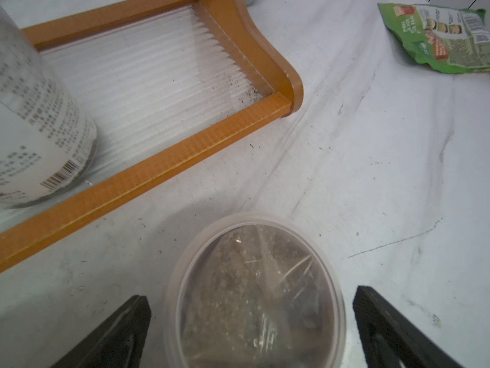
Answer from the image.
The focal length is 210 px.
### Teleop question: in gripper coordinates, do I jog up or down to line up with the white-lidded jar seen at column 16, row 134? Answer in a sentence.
In the gripper's own frame, the vertical direction toward the white-lidded jar seen at column 16, row 134 is up.

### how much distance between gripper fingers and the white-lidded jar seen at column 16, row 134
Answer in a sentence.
Measured from the fingertips, the white-lidded jar seen at column 16, row 134 is 0.128 m away.

